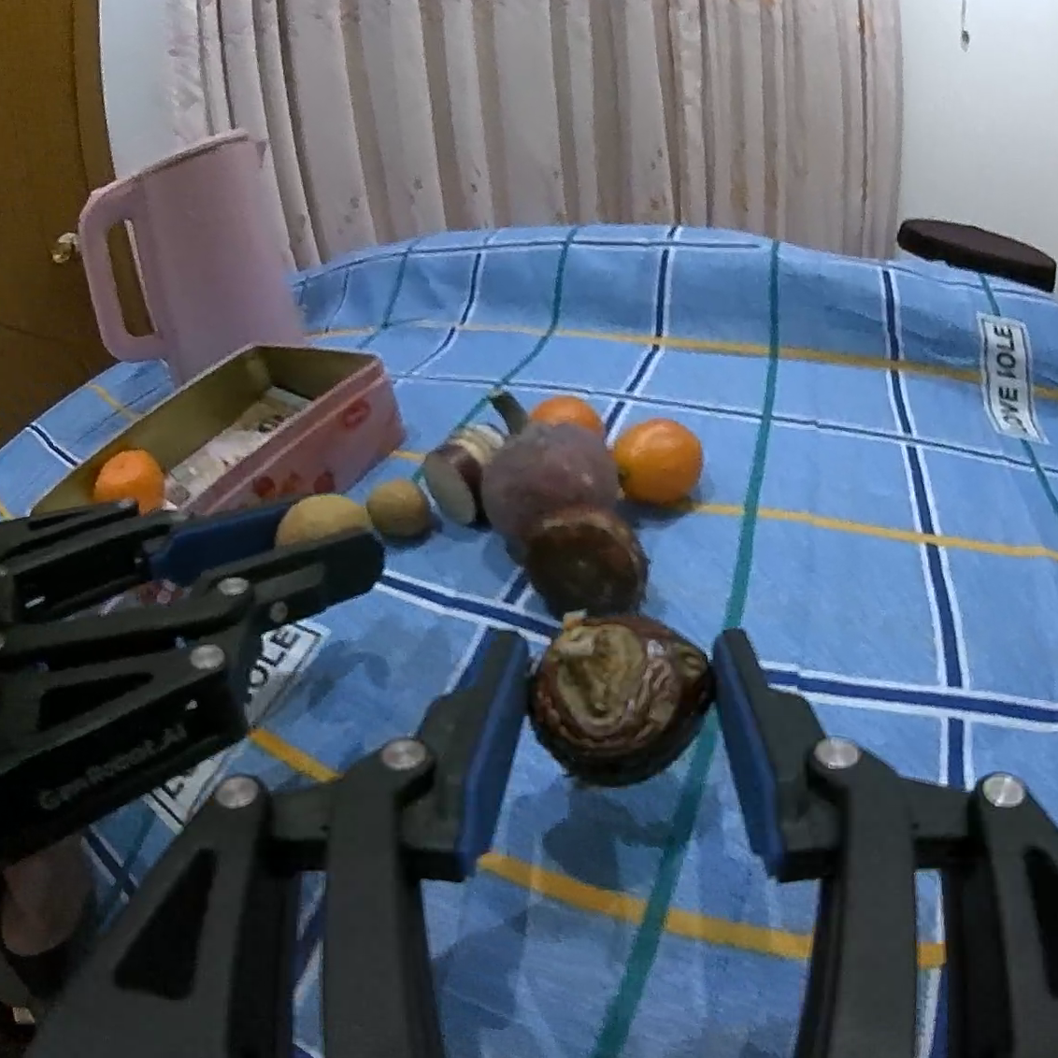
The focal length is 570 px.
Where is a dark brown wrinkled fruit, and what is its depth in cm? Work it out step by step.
Location: (620, 692)
Edge pixels: (546, 651), (687, 745)
Size in the image = √((687 - 546)² + (745 - 651)²) = 169 px
Actual size ≈ 3.5 cm
Distance = focal length · actual size / size in the image = 570 · 3.5 / 169 = 11.8 cm
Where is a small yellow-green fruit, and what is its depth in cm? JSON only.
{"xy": [323, 515], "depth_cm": 14.6}
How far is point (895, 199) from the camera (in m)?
2.003
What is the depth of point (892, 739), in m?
0.142
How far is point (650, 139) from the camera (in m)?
1.218
